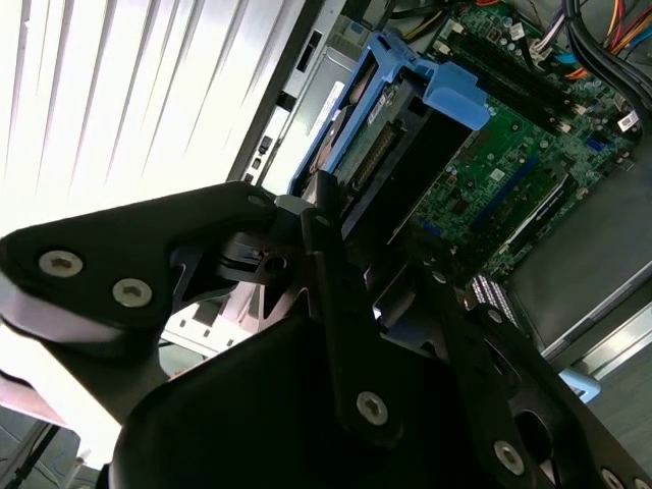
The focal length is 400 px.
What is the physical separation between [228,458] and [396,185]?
96mm

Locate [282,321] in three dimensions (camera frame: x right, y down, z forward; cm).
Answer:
(-0.9, 1.6, 8.4)

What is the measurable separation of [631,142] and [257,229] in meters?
0.472

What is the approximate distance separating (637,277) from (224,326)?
514mm

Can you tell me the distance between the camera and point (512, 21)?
14.42 inches

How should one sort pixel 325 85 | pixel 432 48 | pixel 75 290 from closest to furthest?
pixel 75 290, pixel 325 85, pixel 432 48

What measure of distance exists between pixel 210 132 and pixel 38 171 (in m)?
0.235

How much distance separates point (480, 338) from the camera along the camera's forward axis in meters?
0.096

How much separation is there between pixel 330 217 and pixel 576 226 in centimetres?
43.4

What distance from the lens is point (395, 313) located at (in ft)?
0.396

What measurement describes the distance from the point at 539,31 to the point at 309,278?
0.395 m

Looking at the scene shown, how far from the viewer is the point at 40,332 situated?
0.215 feet

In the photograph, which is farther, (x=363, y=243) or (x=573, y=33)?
(x=573, y=33)

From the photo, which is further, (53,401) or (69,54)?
(69,54)

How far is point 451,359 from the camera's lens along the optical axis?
0.085 meters

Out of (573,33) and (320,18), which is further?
(573,33)

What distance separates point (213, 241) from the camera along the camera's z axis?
0.096 metres

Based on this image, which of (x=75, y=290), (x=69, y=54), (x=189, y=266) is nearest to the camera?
(x=75, y=290)

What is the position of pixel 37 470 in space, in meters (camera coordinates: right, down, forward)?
(-1.653, 1.312, 2.298)

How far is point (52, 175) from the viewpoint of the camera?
504 mm

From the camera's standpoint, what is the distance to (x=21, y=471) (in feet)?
3.350

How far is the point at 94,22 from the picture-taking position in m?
0.410

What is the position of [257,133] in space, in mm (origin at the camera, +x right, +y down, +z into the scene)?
(-48, -78, 290)
